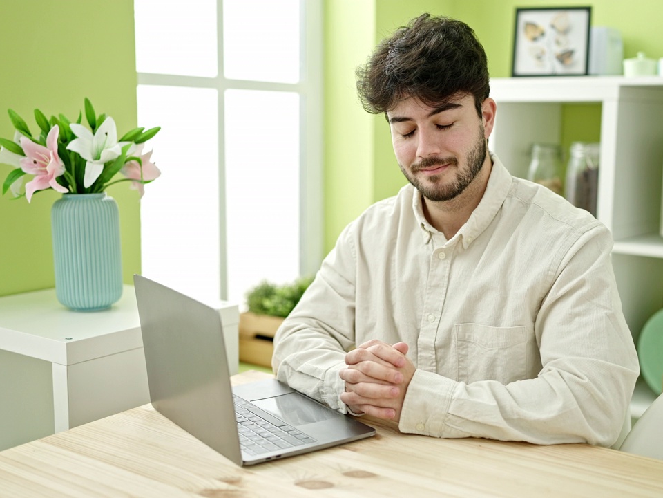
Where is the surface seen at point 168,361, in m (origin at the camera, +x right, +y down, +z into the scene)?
(-0.23, 0.16, 1.17)

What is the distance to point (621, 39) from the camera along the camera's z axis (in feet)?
8.65

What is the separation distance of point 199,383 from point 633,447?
0.68 m

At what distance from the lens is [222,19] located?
2500 millimetres

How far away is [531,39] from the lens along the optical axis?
2.59 metres

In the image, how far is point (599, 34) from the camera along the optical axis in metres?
2.51

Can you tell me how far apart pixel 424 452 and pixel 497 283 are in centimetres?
39

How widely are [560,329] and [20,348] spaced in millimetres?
985

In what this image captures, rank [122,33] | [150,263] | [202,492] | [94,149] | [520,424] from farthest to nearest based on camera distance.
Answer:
[150,263], [122,33], [94,149], [520,424], [202,492]

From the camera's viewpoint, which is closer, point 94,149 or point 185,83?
point 94,149

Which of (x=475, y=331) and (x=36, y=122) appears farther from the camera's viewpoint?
(x=36, y=122)

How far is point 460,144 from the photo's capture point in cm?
140

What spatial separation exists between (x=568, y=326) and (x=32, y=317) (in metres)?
1.06

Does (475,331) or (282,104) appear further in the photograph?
(282,104)

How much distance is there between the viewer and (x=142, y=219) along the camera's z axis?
2.35 meters

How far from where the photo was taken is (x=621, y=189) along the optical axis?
2.35 m

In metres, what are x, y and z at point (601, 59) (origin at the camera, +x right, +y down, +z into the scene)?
(0.86, -0.60, 2.52)

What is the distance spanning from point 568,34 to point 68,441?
202 centimetres

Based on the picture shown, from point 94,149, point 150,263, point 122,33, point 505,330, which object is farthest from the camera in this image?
point 150,263

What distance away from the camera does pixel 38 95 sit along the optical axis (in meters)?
1.87

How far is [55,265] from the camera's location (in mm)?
1702

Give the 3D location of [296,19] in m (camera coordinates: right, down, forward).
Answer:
(-0.12, -0.79, 2.77)

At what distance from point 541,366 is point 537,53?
1490 millimetres
